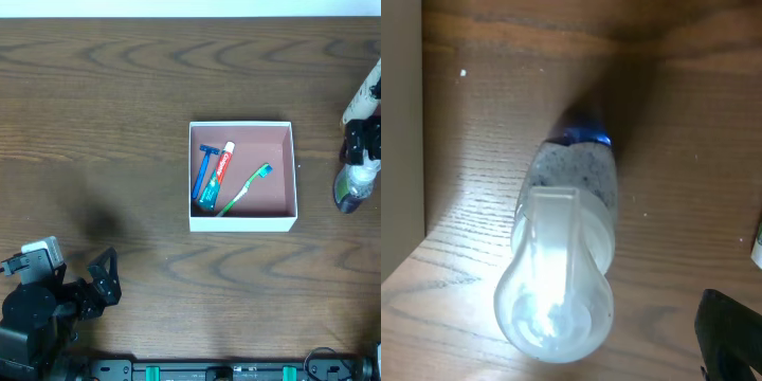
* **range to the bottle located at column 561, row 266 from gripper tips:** 2 centimeters.
